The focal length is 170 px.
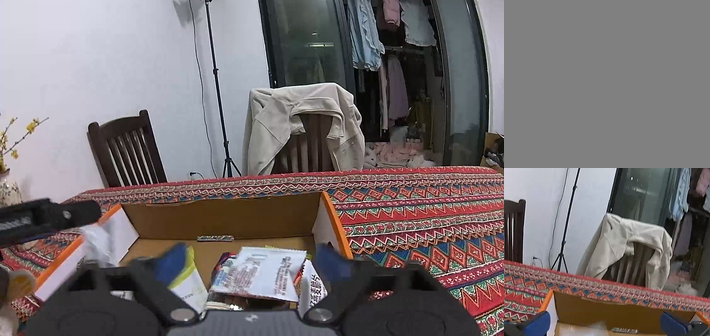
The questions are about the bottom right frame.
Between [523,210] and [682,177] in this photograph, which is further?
[682,177]

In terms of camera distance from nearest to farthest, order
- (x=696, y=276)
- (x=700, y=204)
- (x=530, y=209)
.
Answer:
(x=530, y=209)
(x=700, y=204)
(x=696, y=276)

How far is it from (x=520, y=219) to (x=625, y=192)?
1305 mm

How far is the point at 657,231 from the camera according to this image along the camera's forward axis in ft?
3.704

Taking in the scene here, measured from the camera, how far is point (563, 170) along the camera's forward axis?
150.5 cm

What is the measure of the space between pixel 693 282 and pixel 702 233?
112.5 cm

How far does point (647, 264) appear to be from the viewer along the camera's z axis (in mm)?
1137

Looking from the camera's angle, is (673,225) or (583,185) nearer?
(583,185)

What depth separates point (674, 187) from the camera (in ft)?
7.819

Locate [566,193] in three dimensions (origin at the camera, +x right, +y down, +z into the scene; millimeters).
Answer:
(-397, -579, 1599)

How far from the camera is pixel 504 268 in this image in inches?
19.32

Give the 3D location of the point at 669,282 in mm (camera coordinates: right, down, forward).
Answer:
(1177, 551, 3099)

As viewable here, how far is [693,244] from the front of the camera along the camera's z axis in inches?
140.01

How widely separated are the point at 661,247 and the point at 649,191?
1.089 m

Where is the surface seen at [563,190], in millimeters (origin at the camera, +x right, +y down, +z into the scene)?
(-395, -574, 1490)

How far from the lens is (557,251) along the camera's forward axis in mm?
1732

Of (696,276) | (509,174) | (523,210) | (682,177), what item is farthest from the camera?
(696,276)

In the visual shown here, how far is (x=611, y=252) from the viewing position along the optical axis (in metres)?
1.094

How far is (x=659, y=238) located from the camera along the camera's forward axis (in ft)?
3.654

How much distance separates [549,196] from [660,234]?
970 mm

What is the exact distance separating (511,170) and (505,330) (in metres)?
0.927

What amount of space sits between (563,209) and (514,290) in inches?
53.74

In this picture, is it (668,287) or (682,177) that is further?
(668,287)
